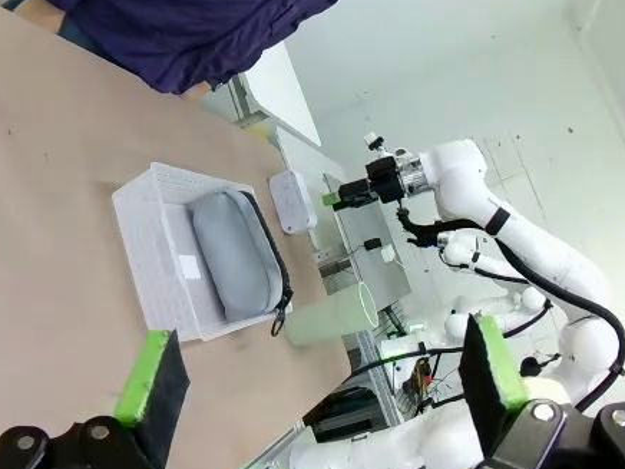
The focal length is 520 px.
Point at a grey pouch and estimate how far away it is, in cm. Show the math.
Location: (244, 261)
Endpoints: (218, 193), (263, 313)
Size in the image = sqrt((263 - 218)**2 + (313 - 193)**2) = 128 px
True size ~ 17.9 cm
Depth = focal length * true size / size in the image = 520 * 17.9 / 128 = 72.7 cm
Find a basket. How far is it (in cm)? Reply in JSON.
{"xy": [174, 283], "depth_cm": 55.6}
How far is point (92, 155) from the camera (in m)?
0.610
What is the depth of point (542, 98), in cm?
318.4
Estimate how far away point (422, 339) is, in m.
2.014
